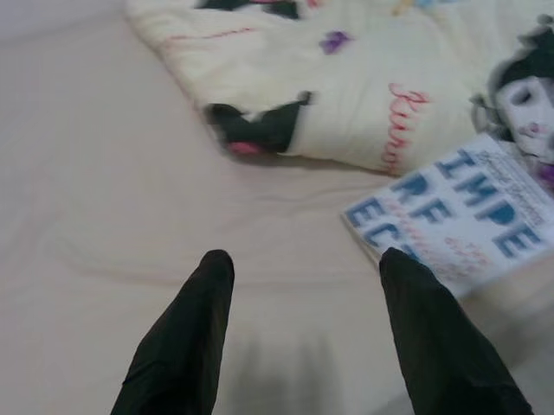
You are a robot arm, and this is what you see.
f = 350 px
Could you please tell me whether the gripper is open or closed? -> The gripper is open.
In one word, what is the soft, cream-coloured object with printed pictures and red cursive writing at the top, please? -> Pillow
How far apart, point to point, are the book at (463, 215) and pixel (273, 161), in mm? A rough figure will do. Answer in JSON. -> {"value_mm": 237}
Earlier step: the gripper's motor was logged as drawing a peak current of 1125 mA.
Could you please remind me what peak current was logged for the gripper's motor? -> It was 1125 mA.
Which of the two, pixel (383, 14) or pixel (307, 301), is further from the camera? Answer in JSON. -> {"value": "pixel (383, 14)"}
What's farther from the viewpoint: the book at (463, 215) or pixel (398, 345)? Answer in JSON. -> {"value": "book at (463, 215)"}
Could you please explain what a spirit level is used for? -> A spirit level is used to check whether a surface is perfectly horizontal or vertical.
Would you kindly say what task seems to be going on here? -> The gripper seems to be reaching towards the items on the bed, perhaps to pick one up.
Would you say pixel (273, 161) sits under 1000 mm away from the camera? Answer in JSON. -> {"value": true}
